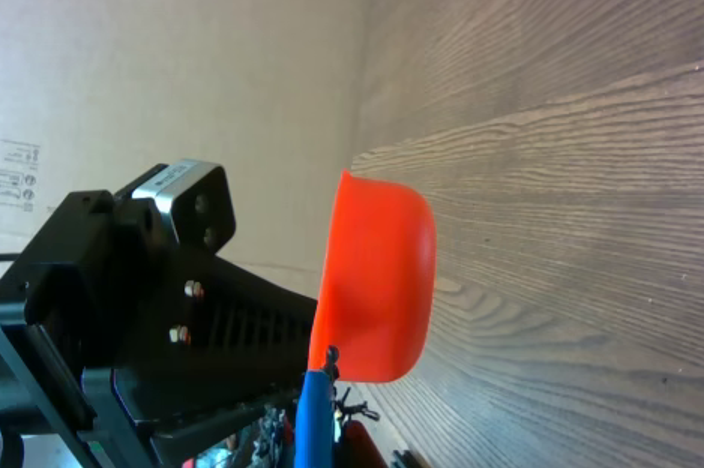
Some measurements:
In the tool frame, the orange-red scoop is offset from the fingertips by 1.4 centimeters to the right, 0.4 centimeters up and 4.5 centimeters forward.
